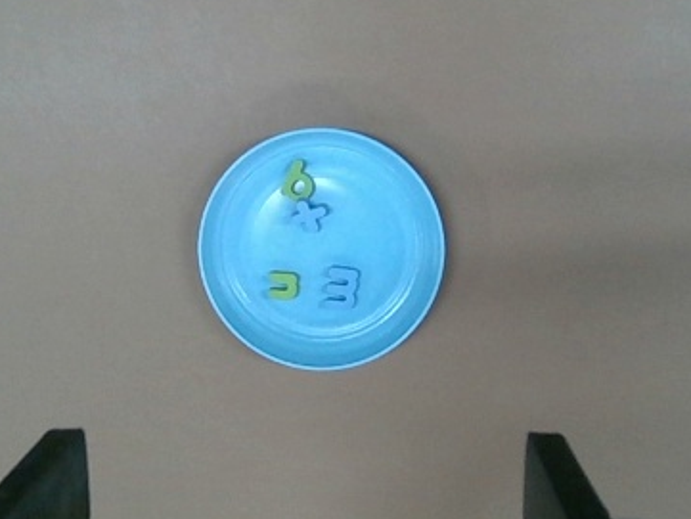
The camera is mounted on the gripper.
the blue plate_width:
20.1 cm.
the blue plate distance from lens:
61.6 cm.
